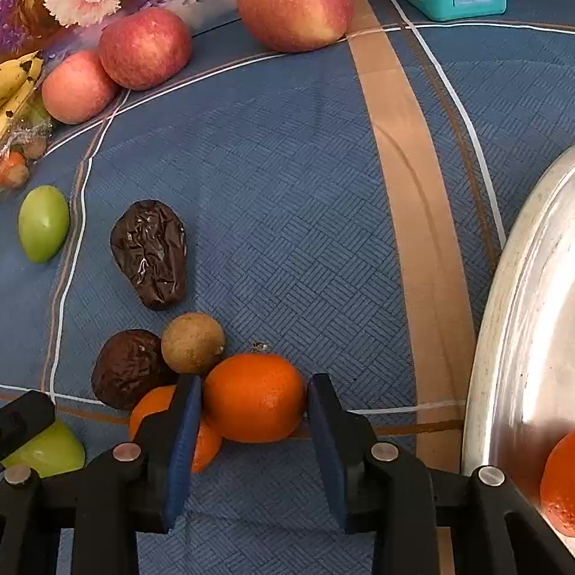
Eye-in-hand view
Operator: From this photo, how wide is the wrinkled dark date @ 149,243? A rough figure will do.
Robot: 34 mm
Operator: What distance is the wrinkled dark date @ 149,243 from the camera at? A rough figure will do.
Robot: 163 mm
